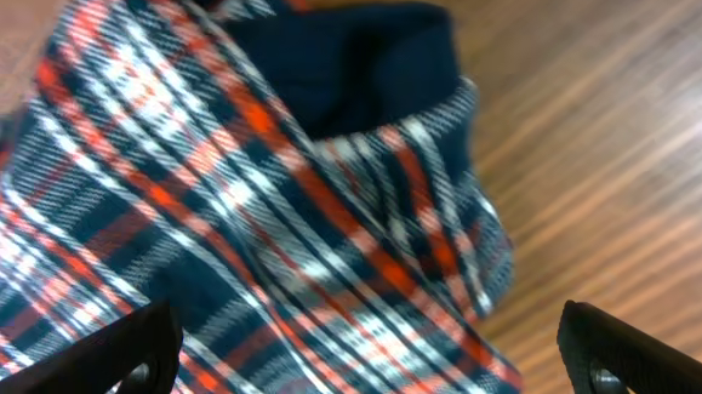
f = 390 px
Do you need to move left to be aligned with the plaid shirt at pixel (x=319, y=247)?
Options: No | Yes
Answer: Yes
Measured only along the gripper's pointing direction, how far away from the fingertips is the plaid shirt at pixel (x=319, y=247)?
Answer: 2.3 cm
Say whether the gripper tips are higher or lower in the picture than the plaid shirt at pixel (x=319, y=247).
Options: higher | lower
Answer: lower
